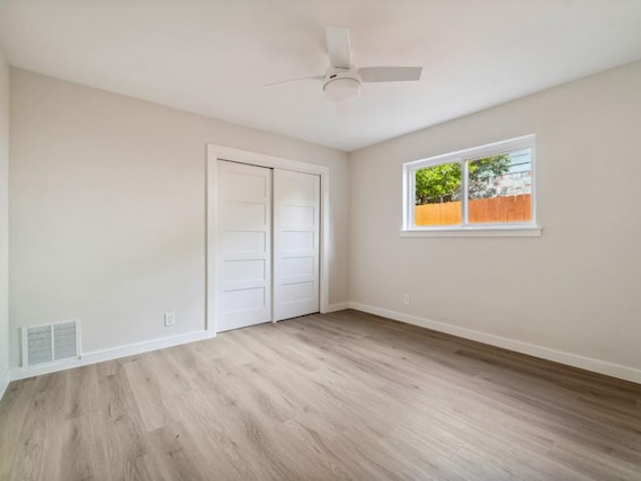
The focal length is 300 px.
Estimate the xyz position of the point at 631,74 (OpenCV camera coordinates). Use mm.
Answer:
(2408, -1280, 2165)

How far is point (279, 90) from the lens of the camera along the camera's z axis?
2.73 meters

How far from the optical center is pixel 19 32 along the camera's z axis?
2060 millimetres

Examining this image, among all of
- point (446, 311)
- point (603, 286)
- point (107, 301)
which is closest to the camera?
point (603, 286)

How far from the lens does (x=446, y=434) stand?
5.46 ft

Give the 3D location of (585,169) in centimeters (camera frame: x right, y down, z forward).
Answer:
(224, -60, 239)

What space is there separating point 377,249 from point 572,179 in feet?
7.74

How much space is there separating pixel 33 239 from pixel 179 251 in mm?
1092

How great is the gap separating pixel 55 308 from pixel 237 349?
1.55 meters

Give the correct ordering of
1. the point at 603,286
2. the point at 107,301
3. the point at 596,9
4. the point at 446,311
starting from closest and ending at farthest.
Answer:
the point at 596,9
the point at 603,286
the point at 107,301
the point at 446,311

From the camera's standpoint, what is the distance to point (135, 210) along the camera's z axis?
297 cm

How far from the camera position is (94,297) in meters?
2.77

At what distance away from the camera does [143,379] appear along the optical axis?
2439 mm

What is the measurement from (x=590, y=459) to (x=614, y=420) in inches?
20.1

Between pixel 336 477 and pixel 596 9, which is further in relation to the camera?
pixel 596 9

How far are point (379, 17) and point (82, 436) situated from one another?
3009 mm

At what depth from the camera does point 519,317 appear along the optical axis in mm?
2788

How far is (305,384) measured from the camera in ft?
7.51

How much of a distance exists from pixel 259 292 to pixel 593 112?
3.84 metres

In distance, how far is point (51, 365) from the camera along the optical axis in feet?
8.49

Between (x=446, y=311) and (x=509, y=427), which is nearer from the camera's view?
(x=509, y=427)

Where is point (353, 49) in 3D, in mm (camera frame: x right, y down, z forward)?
(241, -1369, 2111)

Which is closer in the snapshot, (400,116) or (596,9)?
(596,9)
